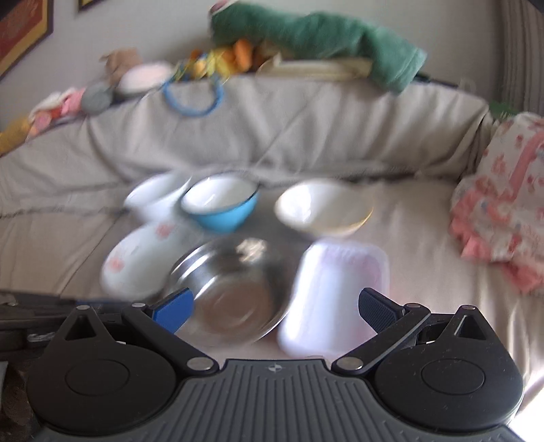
1. What's the length of the vector from the green towel seen at <323, 37> to the pale rectangular tray seen at <333, 292>? [cm]
52.6
2. Give the depth of the cream gold-rimmed bowl seen at <323, 207> relative to the camera. [cm]
47.0
3. Give me the range from the camera to the sofa backrest seen at <272, 125>. [cm]
61.1
4. From this vantage point, how far off is the steel bowl seen at <227, 292>? [cm]
36.8
5. How far does the camera sit from point <289, 99>? [cm]
57.5
6. Depth reading at the green towel seen at <323, 37>? [cm]
43.6
7. please estimate depth for the pale rectangular tray seen at <333, 292>
[cm]
35.4
